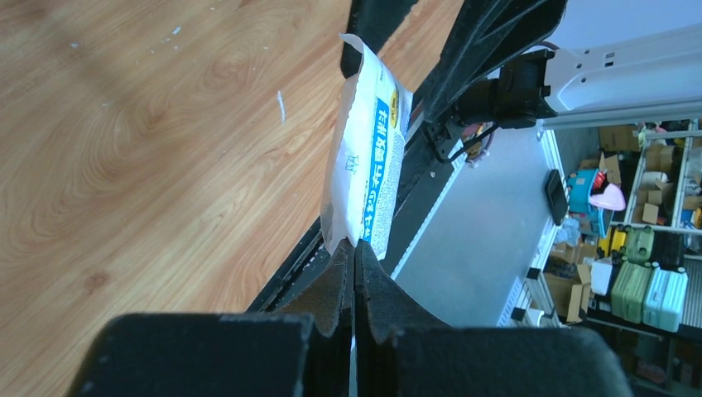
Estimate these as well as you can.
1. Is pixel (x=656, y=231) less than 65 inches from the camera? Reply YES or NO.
NO
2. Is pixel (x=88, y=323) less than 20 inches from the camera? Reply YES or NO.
YES
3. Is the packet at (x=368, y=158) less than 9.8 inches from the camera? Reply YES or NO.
YES
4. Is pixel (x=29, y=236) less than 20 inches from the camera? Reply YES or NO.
YES
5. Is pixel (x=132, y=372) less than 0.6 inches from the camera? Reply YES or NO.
NO
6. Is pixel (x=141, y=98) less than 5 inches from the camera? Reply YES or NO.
NO
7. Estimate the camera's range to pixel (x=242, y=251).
13.0 inches
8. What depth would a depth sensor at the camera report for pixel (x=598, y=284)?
134.1 inches
